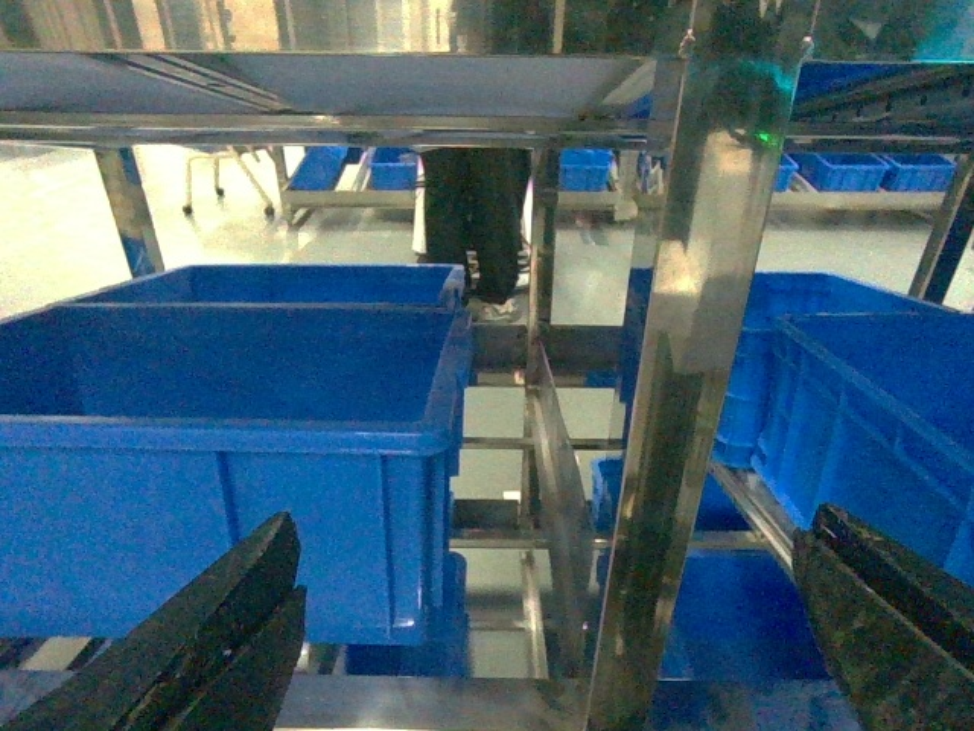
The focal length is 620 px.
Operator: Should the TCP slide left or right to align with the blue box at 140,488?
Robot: Left.
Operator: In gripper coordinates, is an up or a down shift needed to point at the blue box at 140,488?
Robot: Down.
